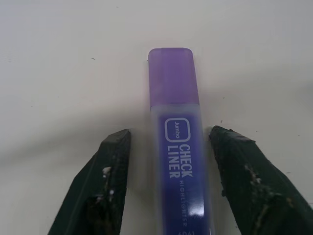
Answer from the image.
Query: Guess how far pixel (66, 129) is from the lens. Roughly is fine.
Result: 11 cm
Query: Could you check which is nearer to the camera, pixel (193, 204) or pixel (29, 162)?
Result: Pixel (193, 204)
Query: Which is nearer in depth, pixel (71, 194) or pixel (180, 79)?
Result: Pixel (71, 194)
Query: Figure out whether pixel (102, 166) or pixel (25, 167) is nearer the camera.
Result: Pixel (102, 166)
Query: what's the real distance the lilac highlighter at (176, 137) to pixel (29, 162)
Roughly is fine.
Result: 8 cm
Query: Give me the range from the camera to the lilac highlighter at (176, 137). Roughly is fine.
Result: 9 cm
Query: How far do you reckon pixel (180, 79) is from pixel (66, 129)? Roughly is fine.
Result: 7 cm
